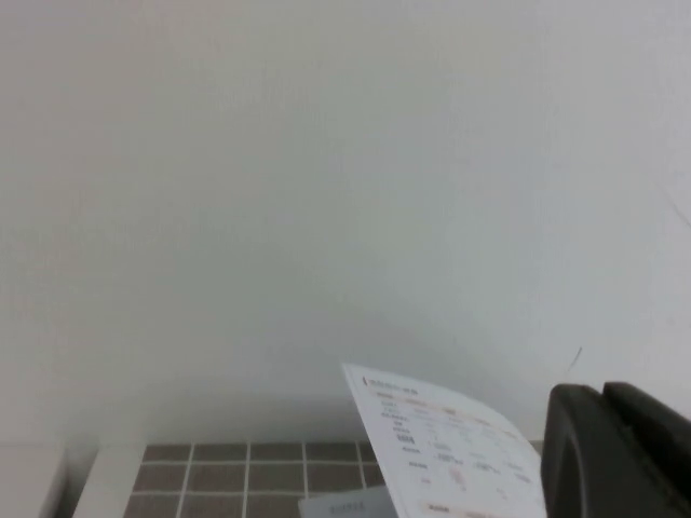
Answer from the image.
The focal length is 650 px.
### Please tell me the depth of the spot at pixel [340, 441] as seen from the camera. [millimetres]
I'd estimate 602 millimetres.

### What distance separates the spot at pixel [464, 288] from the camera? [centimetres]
The depth is 56.4 centimetres.

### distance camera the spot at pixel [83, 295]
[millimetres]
It's 528 millimetres away.

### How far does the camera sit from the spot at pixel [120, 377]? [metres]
I'd estimate 0.554 metres.

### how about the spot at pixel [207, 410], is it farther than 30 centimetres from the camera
yes

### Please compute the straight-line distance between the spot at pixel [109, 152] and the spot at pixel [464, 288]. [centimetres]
Looks like 30.8 centimetres.

